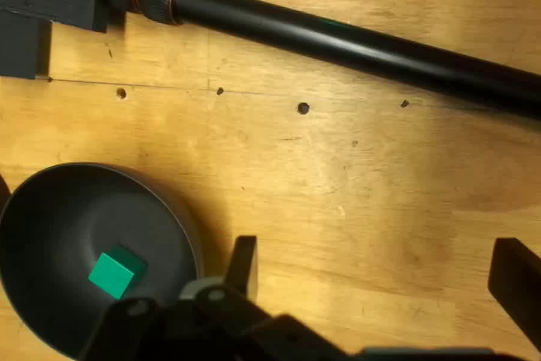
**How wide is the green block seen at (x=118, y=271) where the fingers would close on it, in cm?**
3.8 centimeters

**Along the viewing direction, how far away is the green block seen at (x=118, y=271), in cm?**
38.1 centimeters

